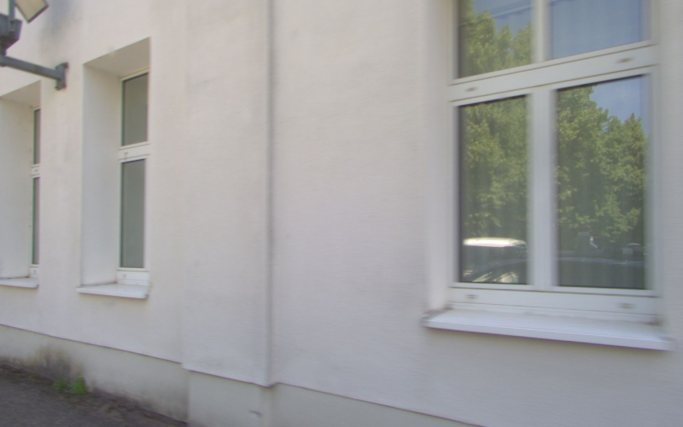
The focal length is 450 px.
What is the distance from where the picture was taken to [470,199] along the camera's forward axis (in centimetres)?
335

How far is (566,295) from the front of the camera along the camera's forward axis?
2.58 meters

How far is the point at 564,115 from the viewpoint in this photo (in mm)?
2947

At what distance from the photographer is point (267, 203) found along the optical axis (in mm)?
3178

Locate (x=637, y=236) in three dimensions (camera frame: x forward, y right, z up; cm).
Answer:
(285, 187, -15)

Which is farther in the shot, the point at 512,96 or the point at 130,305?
the point at 130,305

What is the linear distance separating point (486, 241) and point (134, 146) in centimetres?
374

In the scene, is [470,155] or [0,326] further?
[0,326]

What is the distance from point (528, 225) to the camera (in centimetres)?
317

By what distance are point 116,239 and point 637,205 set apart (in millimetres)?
4817

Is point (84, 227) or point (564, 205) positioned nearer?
point (564, 205)

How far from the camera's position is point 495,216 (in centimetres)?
327

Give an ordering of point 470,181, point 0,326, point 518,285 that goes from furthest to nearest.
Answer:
1. point 0,326
2. point 470,181
3. point 518,285

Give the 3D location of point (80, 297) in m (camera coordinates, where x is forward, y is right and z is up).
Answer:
(4.53, -2.69, -0.83)

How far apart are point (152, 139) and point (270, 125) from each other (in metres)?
2.09

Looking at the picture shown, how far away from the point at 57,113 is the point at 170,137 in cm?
200

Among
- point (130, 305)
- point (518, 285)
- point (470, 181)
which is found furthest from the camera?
point (130, 305)

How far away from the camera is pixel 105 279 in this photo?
15.8ft

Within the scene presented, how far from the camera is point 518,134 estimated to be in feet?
10.7

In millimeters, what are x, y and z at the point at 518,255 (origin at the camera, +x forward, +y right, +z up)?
(3185, 1254, -289)

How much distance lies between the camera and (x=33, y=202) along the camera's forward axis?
5996 millimetres

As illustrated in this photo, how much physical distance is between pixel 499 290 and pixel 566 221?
1.93ft

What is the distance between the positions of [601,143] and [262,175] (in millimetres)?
2289
